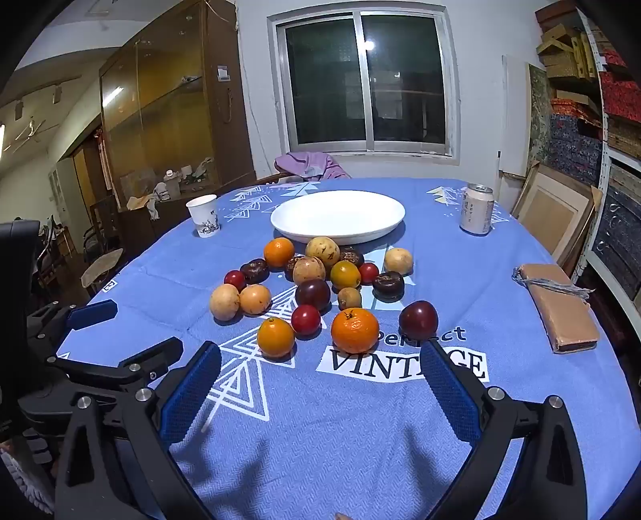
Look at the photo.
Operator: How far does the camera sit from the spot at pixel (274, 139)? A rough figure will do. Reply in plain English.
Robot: It's about 1.5 meters away.
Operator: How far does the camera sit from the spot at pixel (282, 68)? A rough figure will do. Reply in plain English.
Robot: It's about 1.2 meters away.
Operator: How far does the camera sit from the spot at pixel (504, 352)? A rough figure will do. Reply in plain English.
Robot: It's about 0.2 meters away.
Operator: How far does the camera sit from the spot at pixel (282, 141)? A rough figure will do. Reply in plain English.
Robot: It's about 1.5 meters away.
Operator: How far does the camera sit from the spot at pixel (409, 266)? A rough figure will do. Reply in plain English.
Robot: It's about 0.3 meters away.
